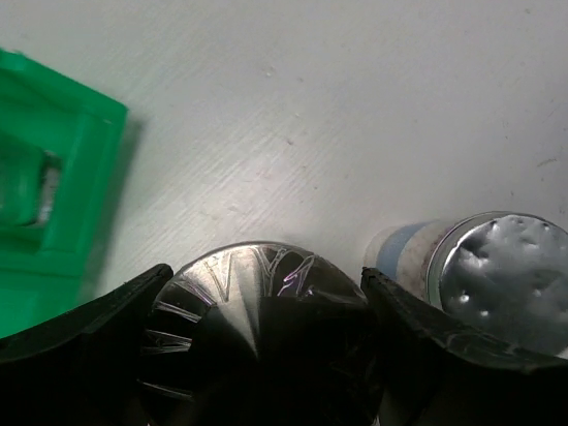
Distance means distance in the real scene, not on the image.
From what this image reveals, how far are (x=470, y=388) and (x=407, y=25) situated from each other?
30.4 cm

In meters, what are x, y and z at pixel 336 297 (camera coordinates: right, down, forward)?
(0.014, 0.023, 0.109)

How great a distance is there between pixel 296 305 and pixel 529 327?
9.6cm

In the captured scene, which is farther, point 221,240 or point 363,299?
point 221,240

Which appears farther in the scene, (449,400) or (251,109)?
(251,109)

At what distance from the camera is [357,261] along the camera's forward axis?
0.968ft

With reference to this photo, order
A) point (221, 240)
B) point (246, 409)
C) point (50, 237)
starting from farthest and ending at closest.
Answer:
point (221, 240) > point (50, 237) > point (246, 409)

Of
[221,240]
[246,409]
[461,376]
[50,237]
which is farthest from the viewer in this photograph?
[221,240]

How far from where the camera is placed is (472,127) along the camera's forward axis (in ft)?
0.988

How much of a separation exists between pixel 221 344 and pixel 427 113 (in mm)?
257

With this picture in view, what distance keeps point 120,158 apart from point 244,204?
0.099 metres

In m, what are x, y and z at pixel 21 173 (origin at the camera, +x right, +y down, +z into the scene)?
(-0.176, -0.027, 0.270)

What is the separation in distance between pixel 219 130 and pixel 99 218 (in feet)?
0.362

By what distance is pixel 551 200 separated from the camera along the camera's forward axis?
29.6cm

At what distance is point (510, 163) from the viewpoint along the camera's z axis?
0.299 m

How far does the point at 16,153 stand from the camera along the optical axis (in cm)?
26.8

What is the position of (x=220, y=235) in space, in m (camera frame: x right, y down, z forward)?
(-0.047, 0.016, 0.297)

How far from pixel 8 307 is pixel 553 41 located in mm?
449

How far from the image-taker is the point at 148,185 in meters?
0.301

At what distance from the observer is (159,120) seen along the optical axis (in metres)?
0.304

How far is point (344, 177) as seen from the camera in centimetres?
30.0

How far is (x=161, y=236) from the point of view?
0.298 metres
